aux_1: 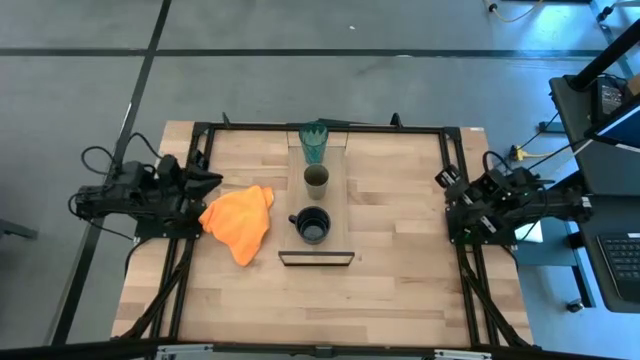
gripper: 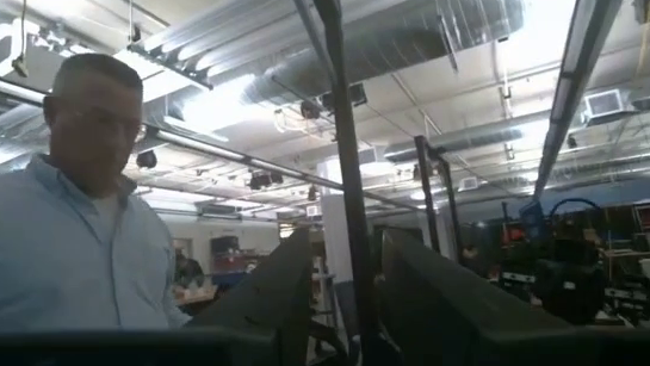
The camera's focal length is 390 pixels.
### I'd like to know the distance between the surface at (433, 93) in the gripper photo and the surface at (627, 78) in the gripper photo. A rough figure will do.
roughly 162cm

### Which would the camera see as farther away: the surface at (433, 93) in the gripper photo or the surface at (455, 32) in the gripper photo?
the surface at (433, 93) in the gripper photo

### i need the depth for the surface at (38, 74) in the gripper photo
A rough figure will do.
roughly 204cm

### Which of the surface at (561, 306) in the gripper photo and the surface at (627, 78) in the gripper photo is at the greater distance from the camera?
the surface at (627, 78) in the gripper photo

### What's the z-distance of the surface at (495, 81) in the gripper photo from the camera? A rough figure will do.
roughly 341cm

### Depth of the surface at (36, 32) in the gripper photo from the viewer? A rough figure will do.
roughly 203cm

